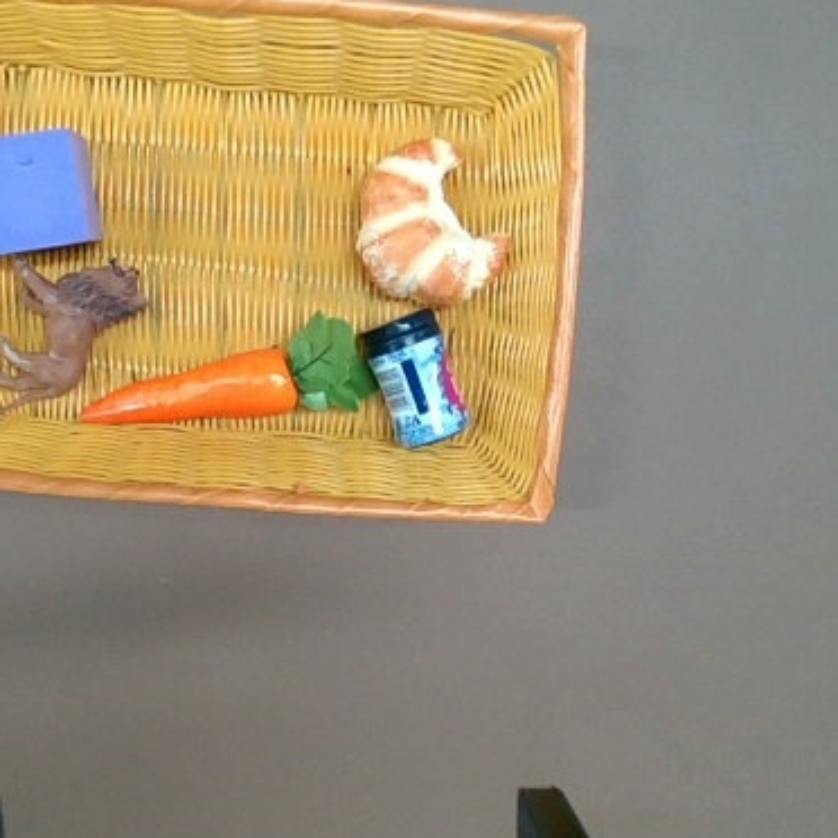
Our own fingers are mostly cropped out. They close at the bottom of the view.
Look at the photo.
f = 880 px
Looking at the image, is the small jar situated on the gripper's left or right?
right
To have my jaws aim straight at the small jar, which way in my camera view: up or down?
up
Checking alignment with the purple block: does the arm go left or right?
left
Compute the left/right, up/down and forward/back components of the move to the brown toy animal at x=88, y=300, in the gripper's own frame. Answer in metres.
left: 0.130 m, up: 0.130 m, forward: 0.393 m
